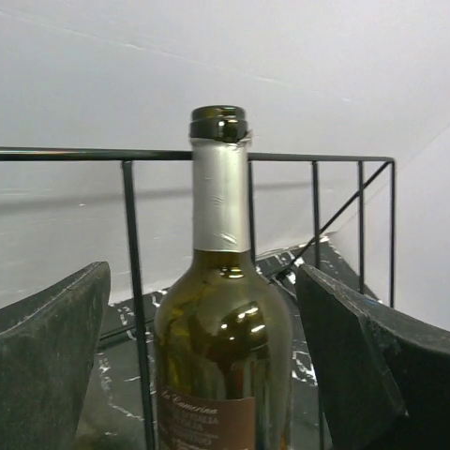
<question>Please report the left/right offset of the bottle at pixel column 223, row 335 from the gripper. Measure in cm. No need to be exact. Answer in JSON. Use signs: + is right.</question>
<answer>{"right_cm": 1}</answer>
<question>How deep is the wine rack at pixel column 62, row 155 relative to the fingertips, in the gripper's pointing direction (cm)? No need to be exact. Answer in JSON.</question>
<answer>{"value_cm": 3}</answer>
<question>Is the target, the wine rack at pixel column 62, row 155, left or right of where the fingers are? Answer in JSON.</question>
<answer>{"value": "left"}</answer>
